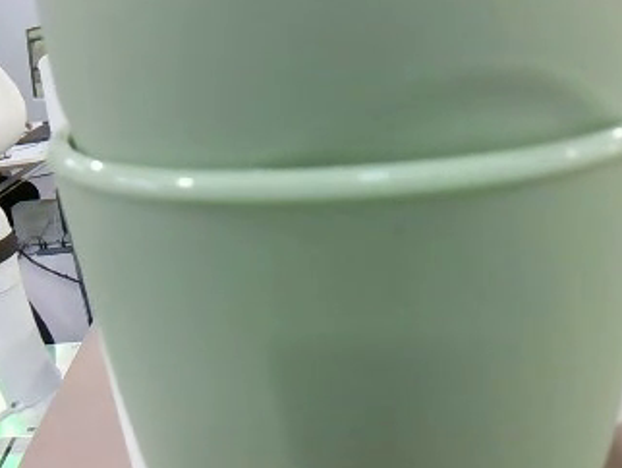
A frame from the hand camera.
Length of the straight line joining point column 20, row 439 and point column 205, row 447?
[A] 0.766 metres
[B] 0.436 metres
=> [A]
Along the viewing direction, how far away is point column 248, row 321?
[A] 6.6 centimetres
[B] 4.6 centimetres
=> [A]
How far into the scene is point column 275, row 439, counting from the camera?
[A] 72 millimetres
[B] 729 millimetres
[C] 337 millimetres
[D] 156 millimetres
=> [A]
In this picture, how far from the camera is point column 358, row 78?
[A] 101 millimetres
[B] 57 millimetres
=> [B]
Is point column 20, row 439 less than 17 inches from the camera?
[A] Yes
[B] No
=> [B]
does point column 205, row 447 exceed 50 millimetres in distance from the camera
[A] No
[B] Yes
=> [B]
